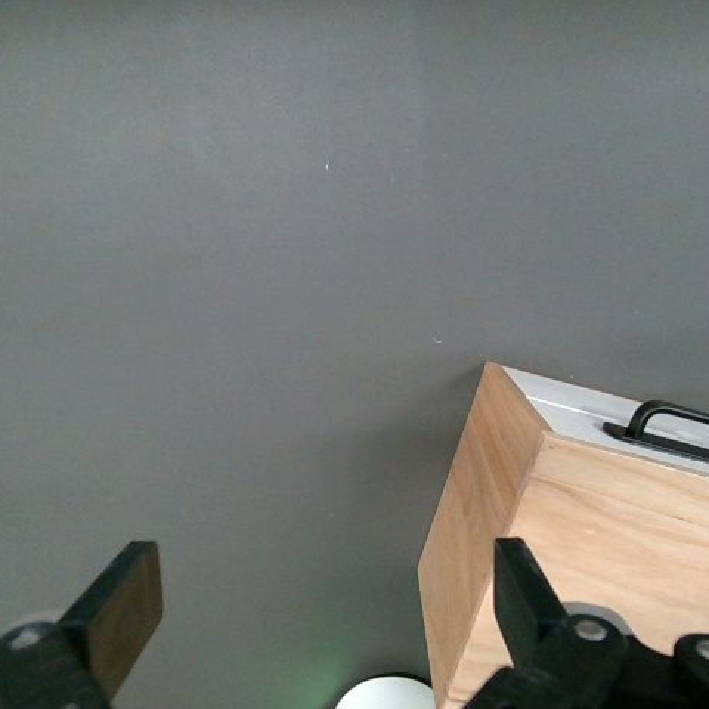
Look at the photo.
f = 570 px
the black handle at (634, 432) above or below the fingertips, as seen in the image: above
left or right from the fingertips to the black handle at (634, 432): right
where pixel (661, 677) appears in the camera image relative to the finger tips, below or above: below
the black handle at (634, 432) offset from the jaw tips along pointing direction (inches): 10.9
